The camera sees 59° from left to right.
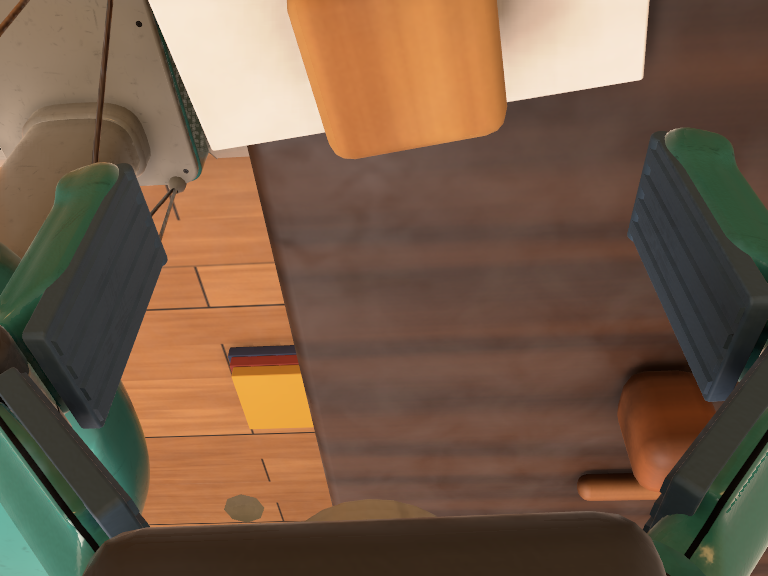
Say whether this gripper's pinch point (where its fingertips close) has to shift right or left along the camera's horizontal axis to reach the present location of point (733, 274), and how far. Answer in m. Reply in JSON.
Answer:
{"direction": "right", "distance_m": 0.049}

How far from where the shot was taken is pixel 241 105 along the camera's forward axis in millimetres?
277

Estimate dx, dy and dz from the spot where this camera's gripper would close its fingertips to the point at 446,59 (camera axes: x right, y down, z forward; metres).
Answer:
(0.017, -0.049, 0.065)

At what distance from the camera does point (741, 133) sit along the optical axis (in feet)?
0.978

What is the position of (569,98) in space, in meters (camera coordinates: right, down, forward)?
(0.078, -0.080, 0.287)

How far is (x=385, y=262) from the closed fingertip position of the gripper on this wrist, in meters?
0.217

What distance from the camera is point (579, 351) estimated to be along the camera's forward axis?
0.399 m

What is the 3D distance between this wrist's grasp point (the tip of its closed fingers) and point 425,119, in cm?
8.6

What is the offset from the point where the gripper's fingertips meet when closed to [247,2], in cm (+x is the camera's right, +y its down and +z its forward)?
(-5.1, -8.6, 11.3)

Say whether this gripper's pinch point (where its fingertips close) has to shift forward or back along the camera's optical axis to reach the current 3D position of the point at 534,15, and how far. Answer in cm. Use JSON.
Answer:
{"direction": "forward", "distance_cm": 11.5}

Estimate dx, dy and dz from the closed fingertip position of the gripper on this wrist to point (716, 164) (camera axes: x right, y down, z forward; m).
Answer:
(0.055, -0.003, -0.021)

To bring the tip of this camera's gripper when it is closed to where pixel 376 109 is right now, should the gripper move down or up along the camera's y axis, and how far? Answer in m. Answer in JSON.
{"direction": "up", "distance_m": 0.037}

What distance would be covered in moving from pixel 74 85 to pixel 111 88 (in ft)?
0.170

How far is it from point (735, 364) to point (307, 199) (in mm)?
246

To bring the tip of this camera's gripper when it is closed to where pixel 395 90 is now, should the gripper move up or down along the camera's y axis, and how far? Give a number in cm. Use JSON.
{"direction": "up", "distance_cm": 4.2}

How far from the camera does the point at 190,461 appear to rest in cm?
205.5

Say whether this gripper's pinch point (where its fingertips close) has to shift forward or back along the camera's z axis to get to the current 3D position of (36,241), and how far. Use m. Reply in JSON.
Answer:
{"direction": "back", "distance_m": 0.022}

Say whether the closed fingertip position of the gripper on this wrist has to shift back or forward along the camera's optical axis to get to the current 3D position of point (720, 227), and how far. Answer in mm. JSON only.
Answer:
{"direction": "back", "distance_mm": 31}

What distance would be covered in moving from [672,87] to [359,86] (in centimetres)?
15.1

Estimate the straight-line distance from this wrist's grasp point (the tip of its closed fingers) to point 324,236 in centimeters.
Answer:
20.8
